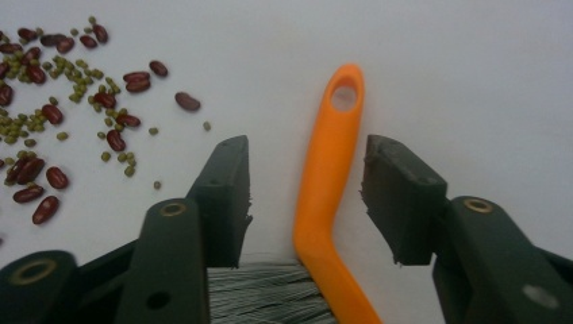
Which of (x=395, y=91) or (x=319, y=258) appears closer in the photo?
(x=319, y=258)

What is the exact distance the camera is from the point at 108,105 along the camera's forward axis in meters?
0.18

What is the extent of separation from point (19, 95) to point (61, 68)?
0.102 feet

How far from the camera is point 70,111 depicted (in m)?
0.19

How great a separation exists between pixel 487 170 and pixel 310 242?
0.362 ft

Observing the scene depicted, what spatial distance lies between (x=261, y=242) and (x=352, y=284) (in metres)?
0.05

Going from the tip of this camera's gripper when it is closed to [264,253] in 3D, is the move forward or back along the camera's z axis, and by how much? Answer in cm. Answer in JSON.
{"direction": "forward", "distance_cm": 3.9}

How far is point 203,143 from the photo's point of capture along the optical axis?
177 millimetres

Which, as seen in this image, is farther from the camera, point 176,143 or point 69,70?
point 69,70

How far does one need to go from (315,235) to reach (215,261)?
0.07 meters

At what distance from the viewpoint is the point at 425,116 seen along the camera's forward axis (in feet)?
0.59

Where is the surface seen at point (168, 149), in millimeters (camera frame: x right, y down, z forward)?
(-71, -8, 176)

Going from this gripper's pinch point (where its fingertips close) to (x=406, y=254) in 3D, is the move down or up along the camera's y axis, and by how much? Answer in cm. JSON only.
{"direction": "down", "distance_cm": 1.9}

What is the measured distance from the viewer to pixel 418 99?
0.18m

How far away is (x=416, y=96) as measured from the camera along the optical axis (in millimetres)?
185

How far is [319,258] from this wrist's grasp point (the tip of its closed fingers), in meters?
0.05

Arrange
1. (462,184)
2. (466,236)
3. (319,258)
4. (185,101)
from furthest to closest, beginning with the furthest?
(185,101)
(462,184)
(319,258)
(466,236)

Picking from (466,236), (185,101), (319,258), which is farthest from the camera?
(185,101)

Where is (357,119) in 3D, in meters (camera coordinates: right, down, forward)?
(0.041, -0.024, 0.169)

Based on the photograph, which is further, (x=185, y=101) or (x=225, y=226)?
(x=185, y=101)

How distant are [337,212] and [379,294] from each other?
4.5 centimetres

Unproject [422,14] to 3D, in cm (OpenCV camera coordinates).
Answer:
(9.9, -10.8, 21.2)

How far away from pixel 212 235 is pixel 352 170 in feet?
0.36

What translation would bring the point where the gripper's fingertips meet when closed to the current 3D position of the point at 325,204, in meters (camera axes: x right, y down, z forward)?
(0.011, 0.015, 0.035)

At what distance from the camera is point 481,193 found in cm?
16.0

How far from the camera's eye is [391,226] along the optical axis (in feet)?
0.28

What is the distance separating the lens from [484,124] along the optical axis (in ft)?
0.58
